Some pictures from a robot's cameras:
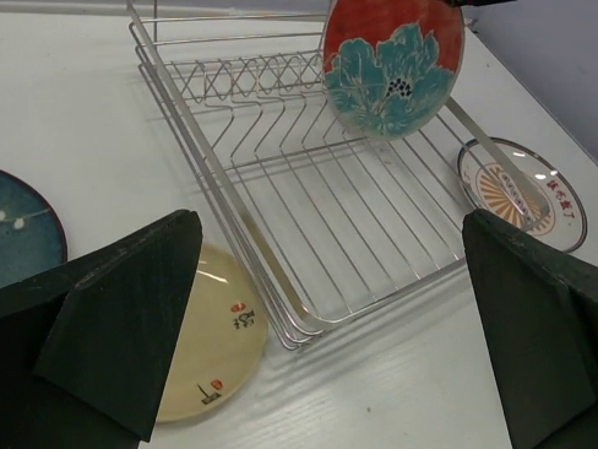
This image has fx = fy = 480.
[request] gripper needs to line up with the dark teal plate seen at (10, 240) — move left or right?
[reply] left
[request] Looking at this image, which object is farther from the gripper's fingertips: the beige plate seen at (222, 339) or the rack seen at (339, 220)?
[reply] the rack
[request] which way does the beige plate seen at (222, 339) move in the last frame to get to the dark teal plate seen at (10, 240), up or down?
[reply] up
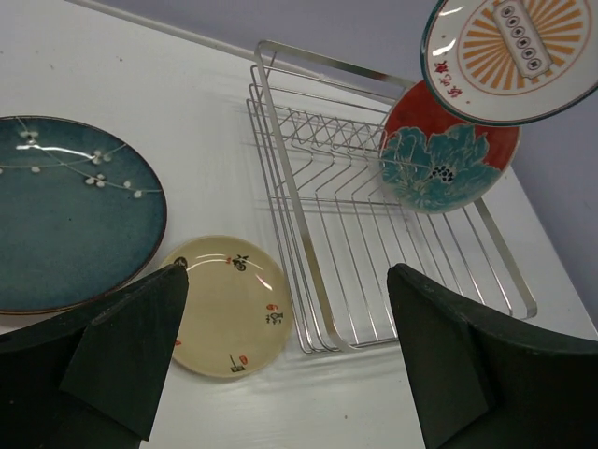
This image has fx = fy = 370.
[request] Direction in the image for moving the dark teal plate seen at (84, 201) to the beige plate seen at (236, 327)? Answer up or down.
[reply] down
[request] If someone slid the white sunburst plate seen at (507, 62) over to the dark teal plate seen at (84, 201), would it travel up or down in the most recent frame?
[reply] down
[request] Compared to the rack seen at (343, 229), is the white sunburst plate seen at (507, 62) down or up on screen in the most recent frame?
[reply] up
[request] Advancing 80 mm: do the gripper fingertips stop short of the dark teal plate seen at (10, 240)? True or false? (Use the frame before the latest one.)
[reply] true
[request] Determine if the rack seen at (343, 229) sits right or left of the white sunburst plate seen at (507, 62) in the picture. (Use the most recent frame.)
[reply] left
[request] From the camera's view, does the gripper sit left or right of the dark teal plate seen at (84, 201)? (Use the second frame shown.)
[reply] right
